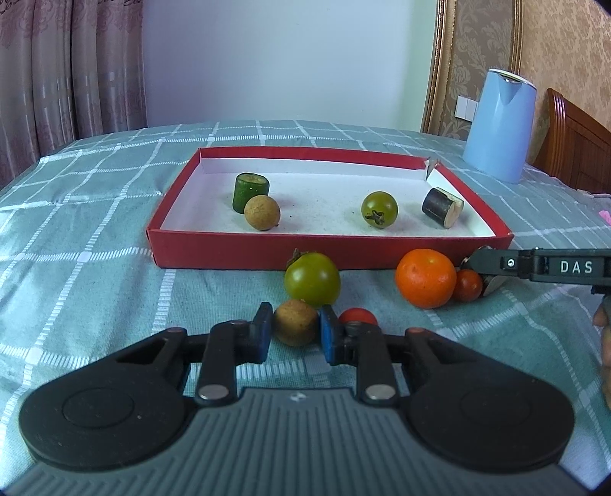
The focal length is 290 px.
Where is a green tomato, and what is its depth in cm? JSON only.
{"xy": [379, 209], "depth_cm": 24.2}
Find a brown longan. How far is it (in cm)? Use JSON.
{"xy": [296, 322], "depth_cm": 13.5}
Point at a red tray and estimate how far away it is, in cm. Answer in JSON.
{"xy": [244, 252], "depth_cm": 18.8}
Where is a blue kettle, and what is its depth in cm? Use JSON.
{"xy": [498, 126], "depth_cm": 43.1}
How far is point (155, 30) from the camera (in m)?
0.86
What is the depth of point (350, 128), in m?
0.61
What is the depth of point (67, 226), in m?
0.22
